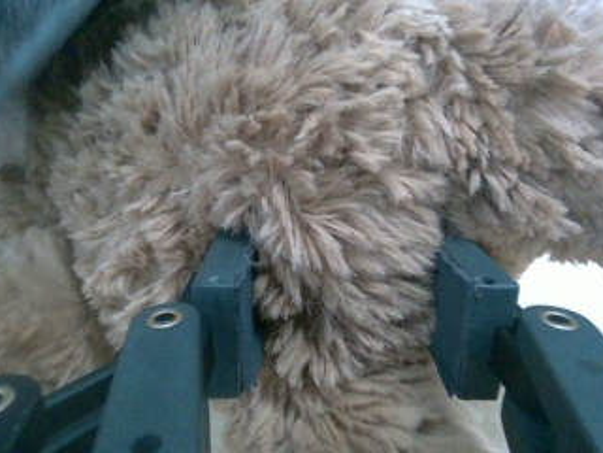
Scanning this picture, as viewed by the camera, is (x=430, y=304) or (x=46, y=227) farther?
(x=46, y=227)

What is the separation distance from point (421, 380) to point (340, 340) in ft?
0.066

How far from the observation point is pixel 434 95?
3.20 inches

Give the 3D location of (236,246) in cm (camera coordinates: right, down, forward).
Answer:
(-1.3, 0.4, 8.4)

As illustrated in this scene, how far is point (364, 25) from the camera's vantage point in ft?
0.262

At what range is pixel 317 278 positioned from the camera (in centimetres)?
8.2

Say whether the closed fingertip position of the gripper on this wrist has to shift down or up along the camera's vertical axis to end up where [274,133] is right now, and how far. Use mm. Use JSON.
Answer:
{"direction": "up", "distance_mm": 25}

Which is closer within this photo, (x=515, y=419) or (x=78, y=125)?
(x=515, y=419)

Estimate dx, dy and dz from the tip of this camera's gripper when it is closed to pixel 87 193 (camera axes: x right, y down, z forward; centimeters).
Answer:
(-6.9, -1.6, 0.2)

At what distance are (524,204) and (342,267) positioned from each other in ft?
0.130

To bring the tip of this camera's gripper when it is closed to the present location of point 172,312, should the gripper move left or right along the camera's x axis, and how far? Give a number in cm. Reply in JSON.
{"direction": "left", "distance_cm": 3.1}

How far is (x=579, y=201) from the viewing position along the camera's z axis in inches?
3.37

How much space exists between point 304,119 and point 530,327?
0.179 ft

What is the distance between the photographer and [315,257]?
8.1 centimetres

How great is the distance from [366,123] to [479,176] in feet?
0.084

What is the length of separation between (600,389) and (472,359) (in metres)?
0.023

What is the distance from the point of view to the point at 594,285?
0.172 meters

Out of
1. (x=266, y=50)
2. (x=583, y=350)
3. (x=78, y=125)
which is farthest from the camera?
(x=78, y=125)

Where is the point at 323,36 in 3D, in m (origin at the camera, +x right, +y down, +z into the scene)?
(0.004, -0.037, 0.080)

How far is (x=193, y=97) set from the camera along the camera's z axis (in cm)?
8.9

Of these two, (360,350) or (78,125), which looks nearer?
(360,350)

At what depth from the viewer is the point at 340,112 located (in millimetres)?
80

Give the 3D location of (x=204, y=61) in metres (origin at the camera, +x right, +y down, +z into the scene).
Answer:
(-0.021, -0.035, 0.088)

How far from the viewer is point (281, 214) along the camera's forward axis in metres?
0.081

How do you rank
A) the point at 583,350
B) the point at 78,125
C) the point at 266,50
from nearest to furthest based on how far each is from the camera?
the point at 583,350 → the point at 266,50 → the point at 78,125

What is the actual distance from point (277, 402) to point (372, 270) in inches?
1.36

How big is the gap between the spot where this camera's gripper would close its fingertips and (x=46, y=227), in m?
0.092
